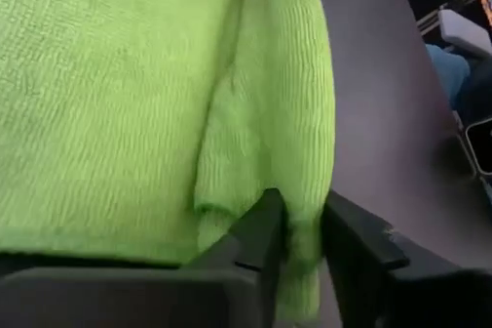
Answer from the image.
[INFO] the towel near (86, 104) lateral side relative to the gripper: Left.
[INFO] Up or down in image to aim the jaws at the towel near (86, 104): Up.
